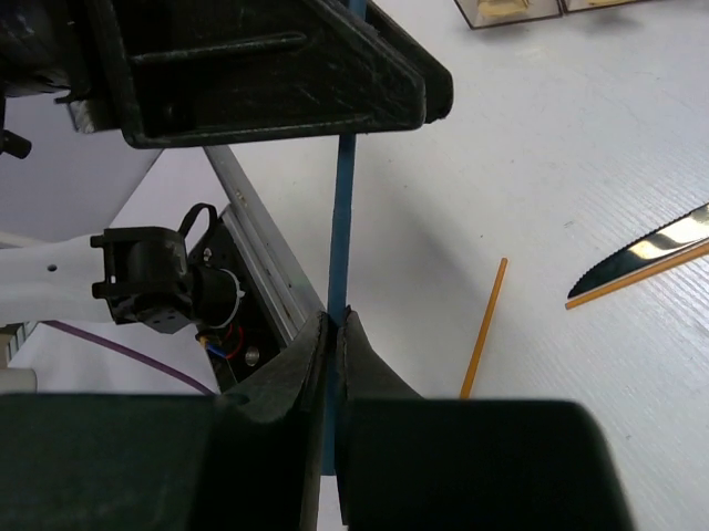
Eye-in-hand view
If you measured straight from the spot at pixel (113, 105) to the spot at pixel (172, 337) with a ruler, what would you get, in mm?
466 millimetres
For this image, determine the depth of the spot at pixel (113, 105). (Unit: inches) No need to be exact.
5 inches
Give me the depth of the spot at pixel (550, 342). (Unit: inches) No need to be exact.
12 inches
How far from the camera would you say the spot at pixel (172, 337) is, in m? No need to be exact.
0.54 metres
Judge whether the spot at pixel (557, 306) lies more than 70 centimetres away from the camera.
no
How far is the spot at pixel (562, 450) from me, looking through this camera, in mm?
31 millimetres
